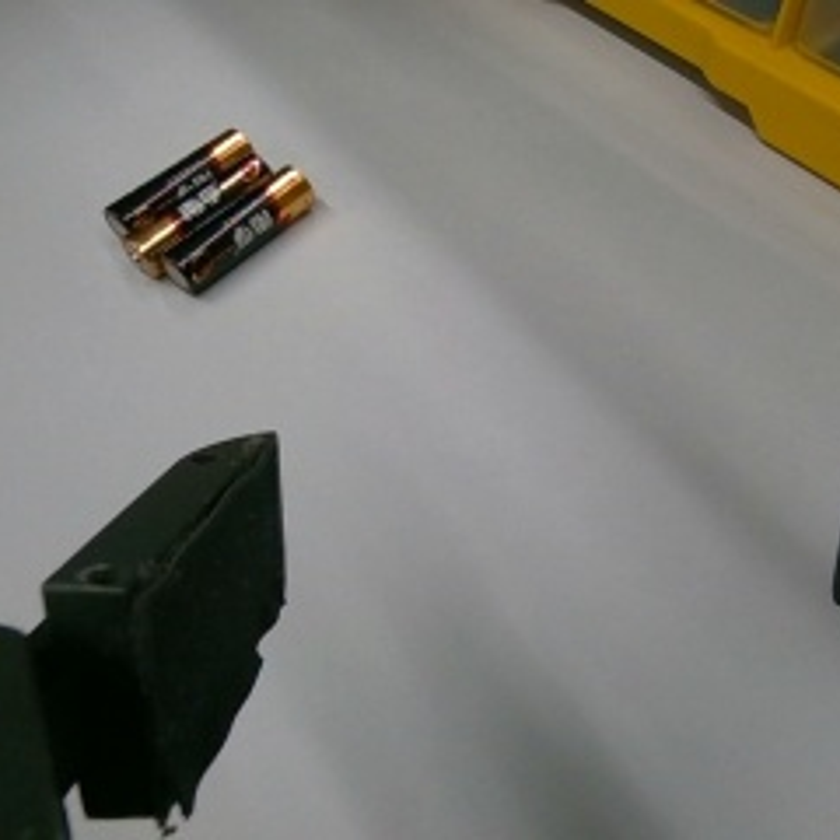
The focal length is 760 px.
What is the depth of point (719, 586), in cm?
16.7
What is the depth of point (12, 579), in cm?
17.4
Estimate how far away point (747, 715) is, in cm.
15.2
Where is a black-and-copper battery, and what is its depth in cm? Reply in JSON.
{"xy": [236, 232], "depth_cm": 22.3}
